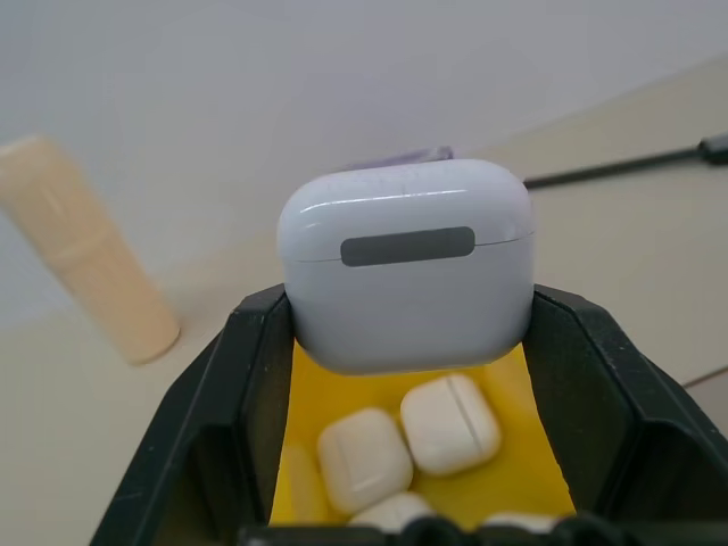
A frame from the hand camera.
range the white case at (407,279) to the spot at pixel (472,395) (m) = 0.14
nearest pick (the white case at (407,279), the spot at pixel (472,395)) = white case at (407,279)
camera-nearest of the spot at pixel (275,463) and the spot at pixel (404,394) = spot at pixel (275,463)
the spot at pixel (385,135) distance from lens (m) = 0.48
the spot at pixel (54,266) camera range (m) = 0.30
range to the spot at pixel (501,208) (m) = 0.08
